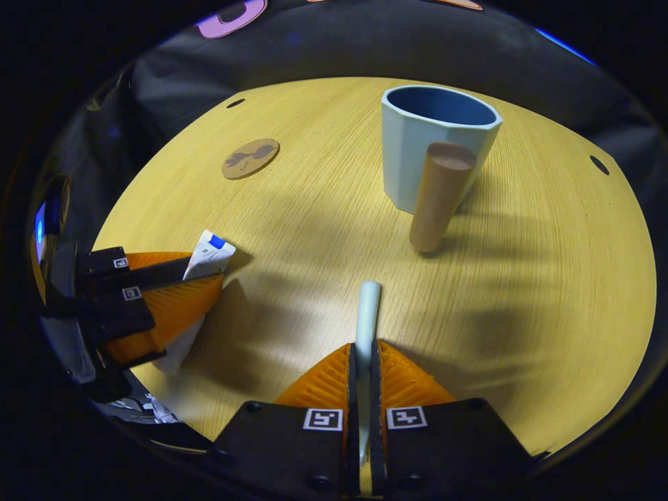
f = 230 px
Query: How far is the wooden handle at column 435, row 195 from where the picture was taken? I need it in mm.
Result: approximately 90 millimeters
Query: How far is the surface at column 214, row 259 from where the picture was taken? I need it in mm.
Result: approximately 158 millimeters
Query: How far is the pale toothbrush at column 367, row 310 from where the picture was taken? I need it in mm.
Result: approximately 140 millimeters
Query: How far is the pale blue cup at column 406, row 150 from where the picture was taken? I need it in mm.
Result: approximately 118 millimeters
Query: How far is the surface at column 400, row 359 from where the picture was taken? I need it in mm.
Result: approximately 105 millimeters
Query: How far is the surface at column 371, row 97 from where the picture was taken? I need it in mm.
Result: approximately 292 millimeters
